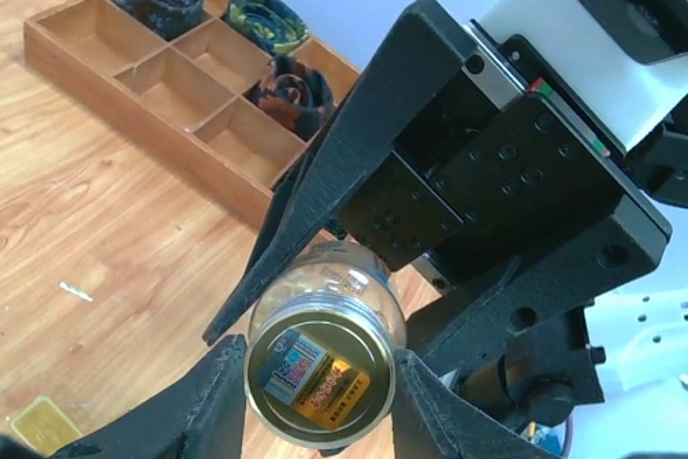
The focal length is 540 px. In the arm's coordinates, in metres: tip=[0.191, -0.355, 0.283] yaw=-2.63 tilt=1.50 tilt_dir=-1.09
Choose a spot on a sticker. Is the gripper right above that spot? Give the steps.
Sticker: pixel (308, 384)
Spot straight below the gripper: (321, 356)
Offset right in the image ≈ -0.005 m
Offset up in the image ≈ -0.012 m
Image right, in the arm's axes = (cos(yaw), sin(yaw)) = (cos(-2.63), sin(-2.63)) = (-0.872, -0.490)
Image up, in the arm's axes = (-sin(yaw), cos(yaw)) = (0.490, -0.872)
Move = offset right × image right + offset up × image up = -0.005 × (-0.872, -0.490) + (-0.012) × (0.490, -0.872) = (-0.002, 0.013) m
Target = tip + move = (0.191, -0.355) + (-0.002, 0.013) = (0.189, -0.342) m
Distance to move = √((-0.002)² + 0.013²) = 0.013 m
Lined up (within 0.02 m)? 0.013 < 0.02, so yes
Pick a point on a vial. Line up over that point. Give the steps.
Vial: pixel (326, 326)
Spot straight below the gripper: (321, 356)
Offset right in the image ≈ -0.006 m
Offset up in the image ≈ -0.001 m
Image right, in the arm's axes = (cos(yaw), sin(yaw)) = (cos(-2.63), sin(-2.63)) = (-0.872, -0.490)
Image up, in the arm's axes = (-sin(yaw), cos(yaw)) = (0.490, -0.872)
Move = offset right × image right + offset up × image up = -0.006 × (-0.872, -0.490) + (-0.001) × (0.490, -0.872) = (0.005, 0.004) m
Target = tip + move = (0.191, -0.355) + (0.005, 0.004) = (0.196, -0.351) m
Distance to move = √(0.005² + 0.004²) = 0.006 m
Lined up to begin with (within 0.02 m)? 0.006 < 0.02, so yes
